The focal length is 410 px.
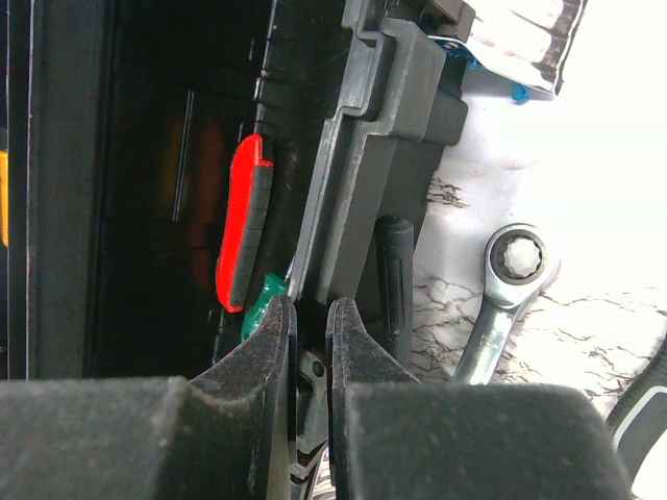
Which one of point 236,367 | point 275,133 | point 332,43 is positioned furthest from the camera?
point 275,133

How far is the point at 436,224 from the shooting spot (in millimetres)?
228

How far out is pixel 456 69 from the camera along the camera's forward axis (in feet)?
0.651

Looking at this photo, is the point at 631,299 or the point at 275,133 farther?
the point at 275,133

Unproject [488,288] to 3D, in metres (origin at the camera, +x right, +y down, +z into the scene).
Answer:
(0.074, 0.018, 0.200)

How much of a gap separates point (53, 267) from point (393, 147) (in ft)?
0.581

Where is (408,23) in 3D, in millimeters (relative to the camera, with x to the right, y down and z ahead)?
(22, -70, 125)

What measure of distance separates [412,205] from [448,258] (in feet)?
0.126

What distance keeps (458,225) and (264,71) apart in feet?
0.529

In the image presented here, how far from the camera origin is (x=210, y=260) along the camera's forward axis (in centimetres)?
28.7

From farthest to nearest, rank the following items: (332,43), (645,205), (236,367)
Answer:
(332,43)
(645,205)
(236,367)

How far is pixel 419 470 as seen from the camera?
0.029m

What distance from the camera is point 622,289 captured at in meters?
0.173

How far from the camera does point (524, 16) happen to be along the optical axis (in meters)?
0.171

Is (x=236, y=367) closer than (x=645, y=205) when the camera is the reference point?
Yes

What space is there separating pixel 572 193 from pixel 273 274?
0.184 metres

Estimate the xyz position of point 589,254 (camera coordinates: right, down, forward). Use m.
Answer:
(0.112, 0.001, 0.180)

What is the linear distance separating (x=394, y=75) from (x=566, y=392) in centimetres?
11.6

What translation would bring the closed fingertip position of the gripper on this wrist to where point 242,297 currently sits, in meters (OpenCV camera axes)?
(-0.062, 0.013, 0.146)

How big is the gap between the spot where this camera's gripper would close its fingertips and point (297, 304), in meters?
0.009

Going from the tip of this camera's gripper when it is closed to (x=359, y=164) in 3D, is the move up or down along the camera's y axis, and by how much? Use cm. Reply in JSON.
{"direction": "up", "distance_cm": 4.9}

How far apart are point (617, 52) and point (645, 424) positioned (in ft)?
0.506

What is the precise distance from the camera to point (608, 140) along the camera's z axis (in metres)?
0.173

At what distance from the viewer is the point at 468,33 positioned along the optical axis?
0.160 m

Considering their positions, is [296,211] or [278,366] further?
[296,211]

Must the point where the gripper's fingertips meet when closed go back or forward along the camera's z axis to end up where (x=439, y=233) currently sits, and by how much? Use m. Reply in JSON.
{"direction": "forward", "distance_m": 0.079}

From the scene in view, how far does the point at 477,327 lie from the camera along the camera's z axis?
0.689 ft
